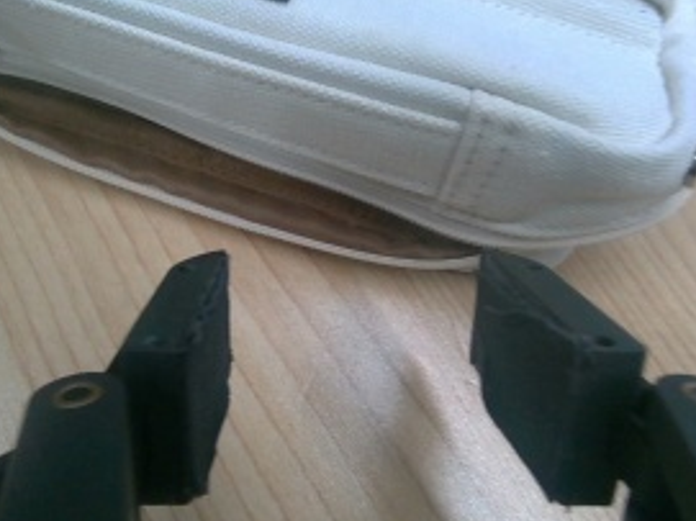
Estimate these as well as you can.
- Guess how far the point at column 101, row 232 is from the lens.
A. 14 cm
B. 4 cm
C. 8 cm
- A
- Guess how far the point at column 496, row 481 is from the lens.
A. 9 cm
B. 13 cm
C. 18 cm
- B
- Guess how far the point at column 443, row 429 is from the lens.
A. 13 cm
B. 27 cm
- A
